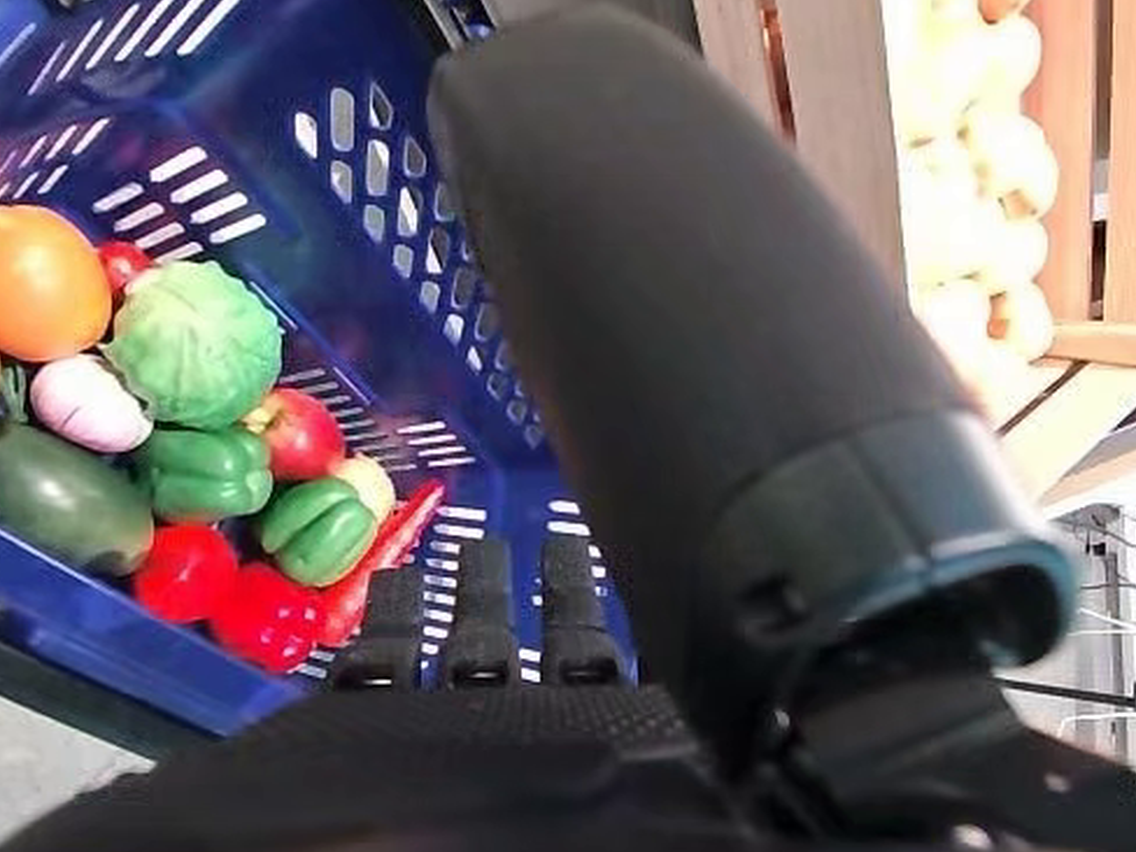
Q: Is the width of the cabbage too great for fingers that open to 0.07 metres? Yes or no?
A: yes
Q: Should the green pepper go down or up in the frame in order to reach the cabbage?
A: up
